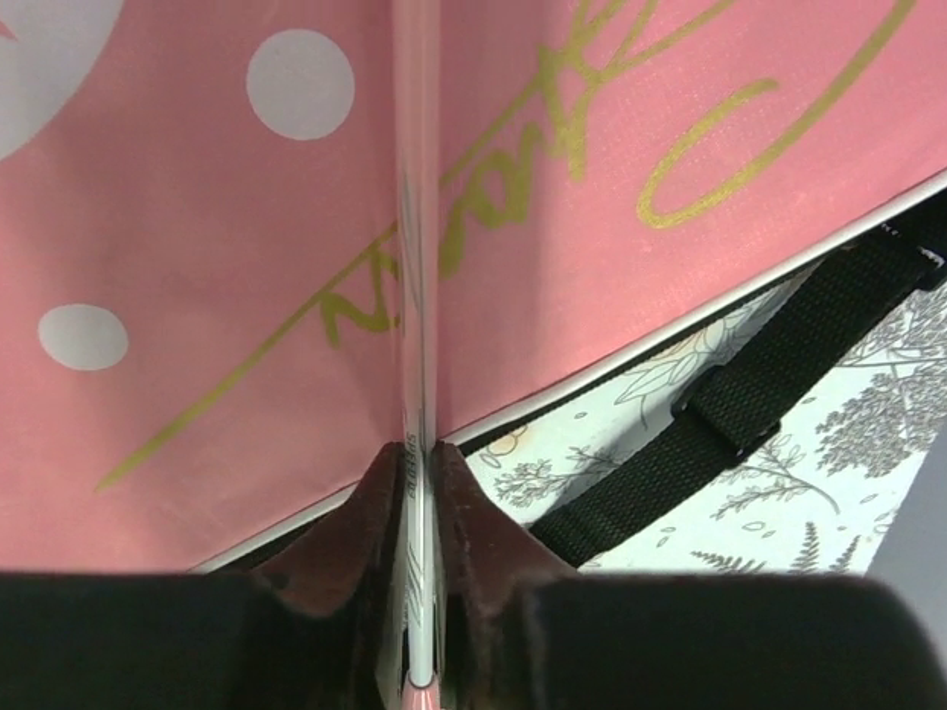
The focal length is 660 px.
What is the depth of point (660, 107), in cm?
11.7
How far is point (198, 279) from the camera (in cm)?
12.3
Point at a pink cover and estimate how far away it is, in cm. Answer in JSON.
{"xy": [82, 183], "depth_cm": 10.9}
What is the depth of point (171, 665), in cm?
3.1
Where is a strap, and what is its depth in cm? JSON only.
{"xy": [903, 258], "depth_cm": 14.8}
